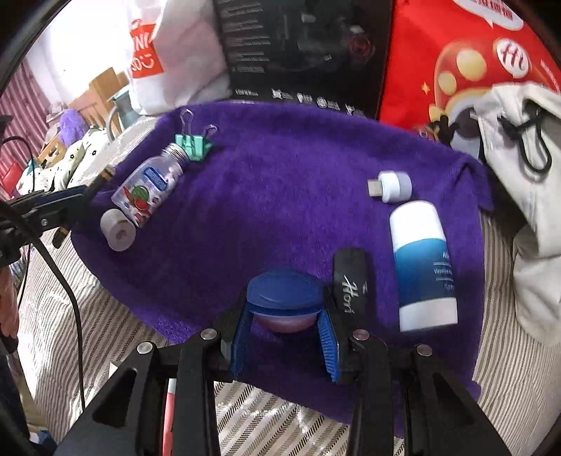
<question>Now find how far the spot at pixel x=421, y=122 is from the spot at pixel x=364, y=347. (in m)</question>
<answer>0.196</answer>
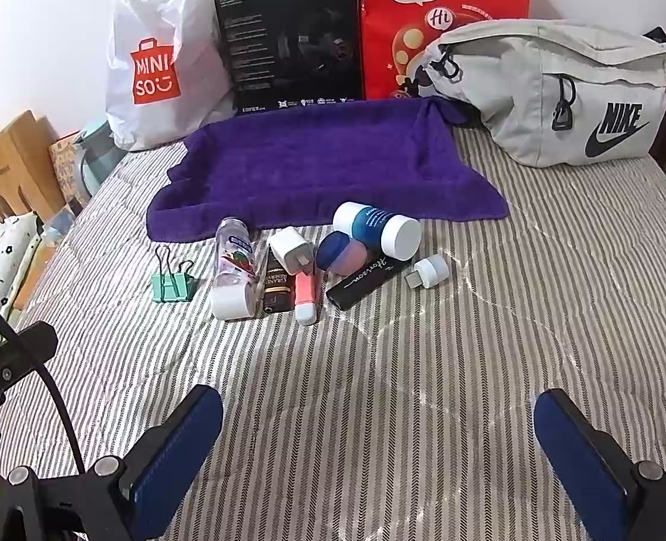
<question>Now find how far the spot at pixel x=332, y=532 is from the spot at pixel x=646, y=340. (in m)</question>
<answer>0.288</answer>
